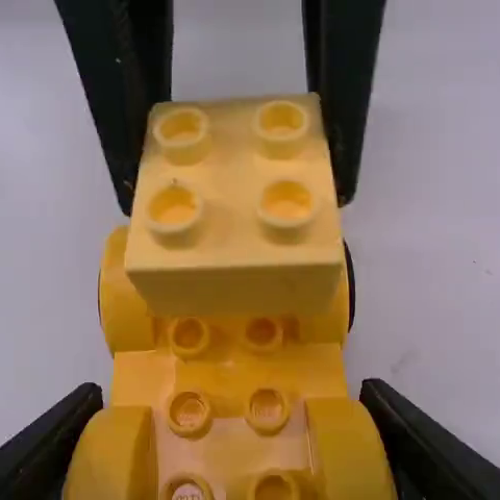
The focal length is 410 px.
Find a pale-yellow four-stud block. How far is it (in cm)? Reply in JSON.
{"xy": [232, 286], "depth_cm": 6.5}
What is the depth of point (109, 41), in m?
0.063
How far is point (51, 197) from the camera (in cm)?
14.8
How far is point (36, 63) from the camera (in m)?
0.197
